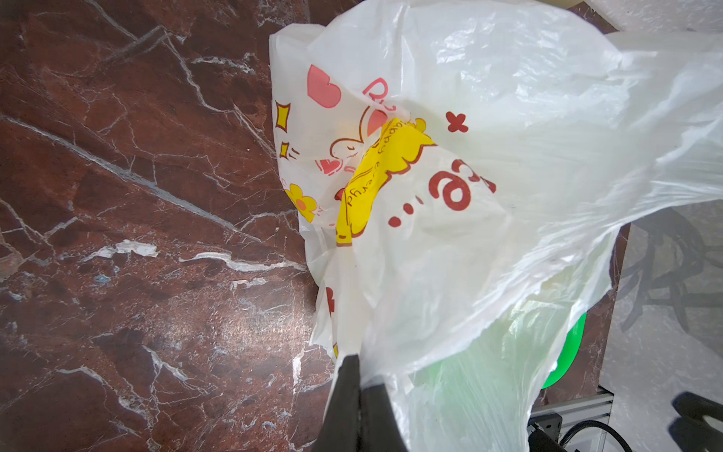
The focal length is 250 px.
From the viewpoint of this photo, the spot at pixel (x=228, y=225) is 26.6 cm away.
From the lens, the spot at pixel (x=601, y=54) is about 11.2 cm away.
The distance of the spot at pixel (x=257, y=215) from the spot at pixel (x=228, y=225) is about 3.1 cm.
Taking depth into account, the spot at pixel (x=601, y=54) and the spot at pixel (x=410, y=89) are 8.5 cm apart.
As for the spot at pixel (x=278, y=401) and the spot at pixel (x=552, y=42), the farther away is the spot at pixel (x=278, y=401).
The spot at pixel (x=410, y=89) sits 14.4 cm from the camera.
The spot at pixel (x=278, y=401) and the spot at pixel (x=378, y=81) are 33.7 cm apart.
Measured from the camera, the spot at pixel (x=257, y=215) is 27.6 cm away.
